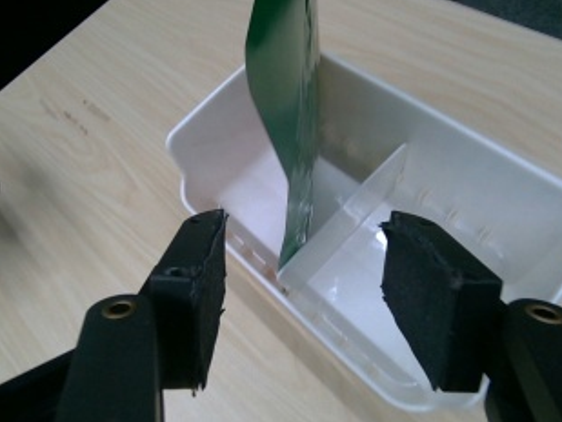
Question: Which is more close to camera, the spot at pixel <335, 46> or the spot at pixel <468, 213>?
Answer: the spot at pixel <468, 213>

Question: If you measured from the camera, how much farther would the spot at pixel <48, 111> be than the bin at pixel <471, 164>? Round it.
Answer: 19 centimeters

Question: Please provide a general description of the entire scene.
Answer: A white plastic container with a clear divider rests on a pale wood-grain surface. A shiny green, flat item stands upright inside it, and the two black jaws of a gripper are visible in the foreground.

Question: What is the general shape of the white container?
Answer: The white container is an open-topped, roughly rectangular box with rounded corners.

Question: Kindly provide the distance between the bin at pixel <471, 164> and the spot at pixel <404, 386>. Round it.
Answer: 15 centimeters

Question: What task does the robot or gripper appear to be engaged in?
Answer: Placing or retrieving a green packet

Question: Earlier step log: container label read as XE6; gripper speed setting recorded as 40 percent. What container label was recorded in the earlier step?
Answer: The container label was recorded as XE6.

